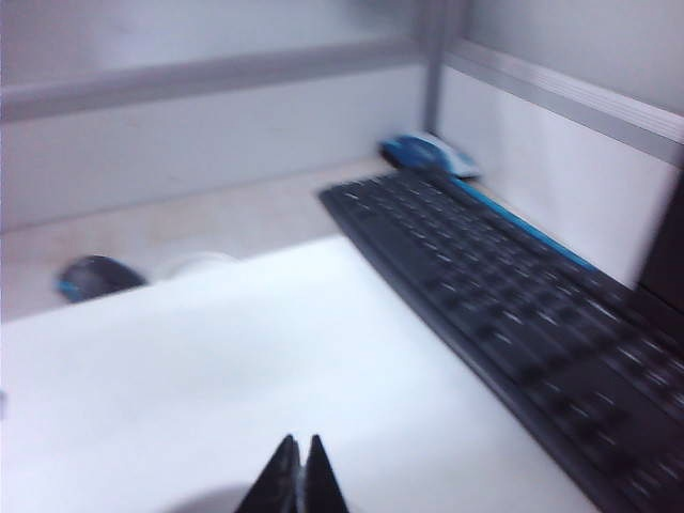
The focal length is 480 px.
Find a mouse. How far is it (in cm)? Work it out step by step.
Pixel: (91, 277)
Edges: (57, 285), (126, 267)
Span in the image = √((126 - 57)² + (285 - 267)²) = 71 px
Physical span ≈ 6.4 cm
Depth = focal length × physical span / span in the image = 480 × 6.4 / 71 = 43.3 cm
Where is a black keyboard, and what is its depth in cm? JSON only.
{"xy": [547, 328], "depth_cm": 31.3}
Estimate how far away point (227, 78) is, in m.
0.577
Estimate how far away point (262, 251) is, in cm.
52.7
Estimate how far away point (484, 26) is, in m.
0.589
